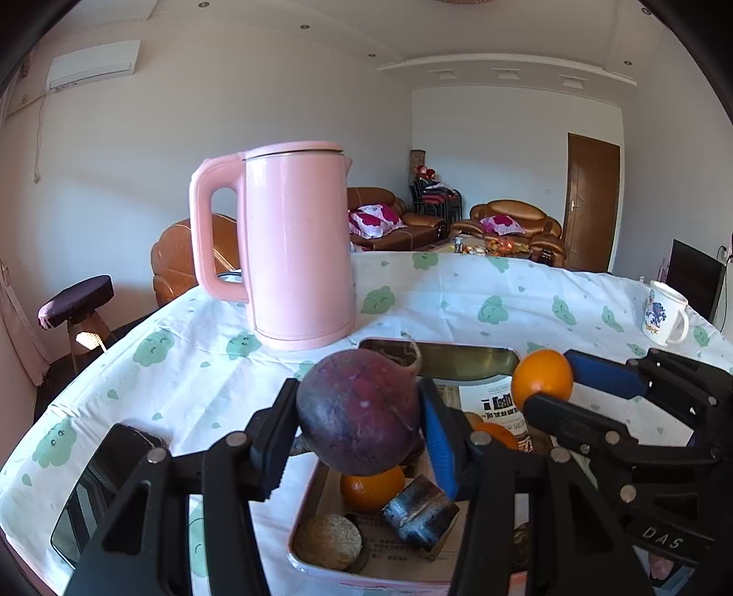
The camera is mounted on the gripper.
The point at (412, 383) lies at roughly 4.1 in from the camera.
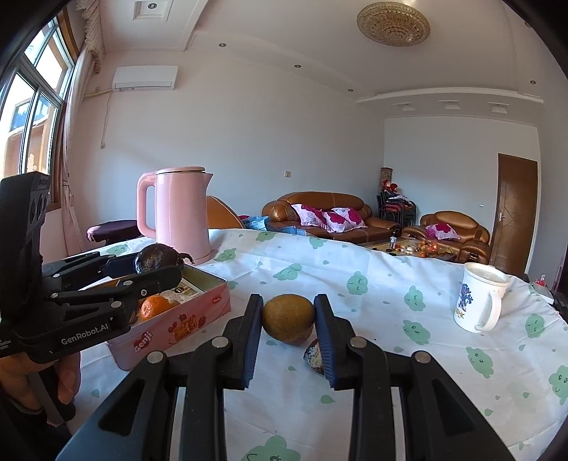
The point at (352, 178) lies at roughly 149.2 in from the camera.
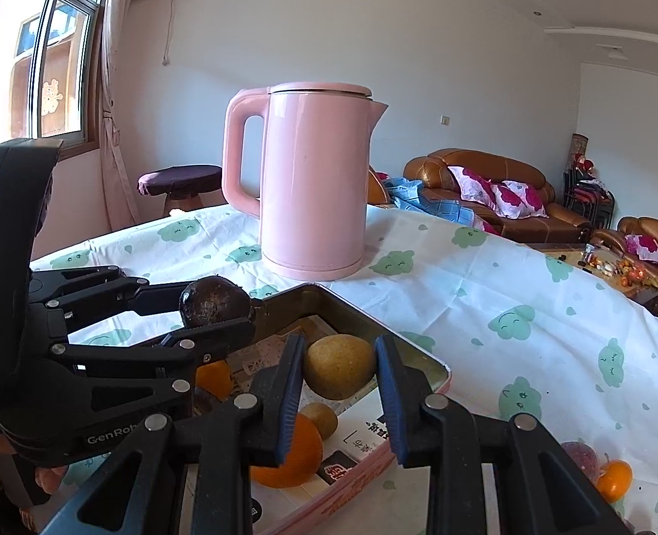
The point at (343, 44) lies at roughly 78.3 in from the camera.
